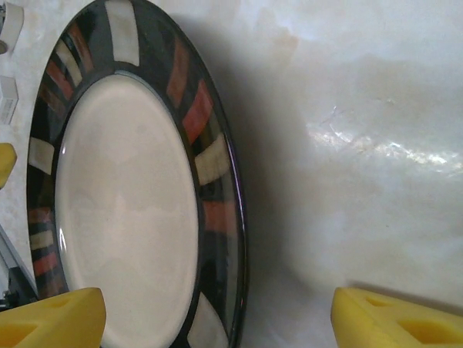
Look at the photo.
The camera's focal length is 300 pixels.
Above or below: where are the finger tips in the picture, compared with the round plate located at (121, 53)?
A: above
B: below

B

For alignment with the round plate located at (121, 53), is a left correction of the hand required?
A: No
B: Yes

B

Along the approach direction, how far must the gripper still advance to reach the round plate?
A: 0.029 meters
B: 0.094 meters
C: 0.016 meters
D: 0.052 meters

B

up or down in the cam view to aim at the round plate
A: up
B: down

A

